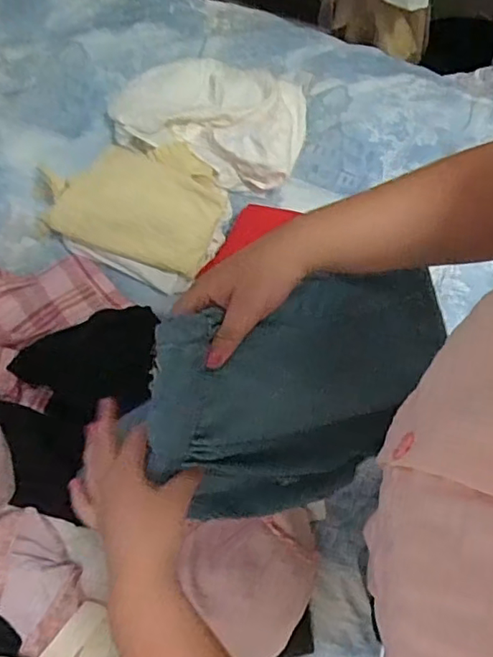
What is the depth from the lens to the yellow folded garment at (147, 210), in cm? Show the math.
Edge pixels: (47, 210), (229, 210)
True size across the line of sight ≈ 29.0 cm
Size in pixels = 229 - 47 = 182 px
Focal length ≈ 560 px
Depth = focal length · true size / size in pixels = 560 · 29.0 / 182 = 89.2 cm
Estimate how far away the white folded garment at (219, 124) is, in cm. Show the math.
Edge pixels: (118, 92), (294, 167)
True size across the line of sight ≈ 32.6 cm
Size in pixels = √((294 - 118)² + (167 - 92)²) = 191 px
Depth = focal length · true size / size in pixels = 560 · 32.6 / 191 = 95.6 cm
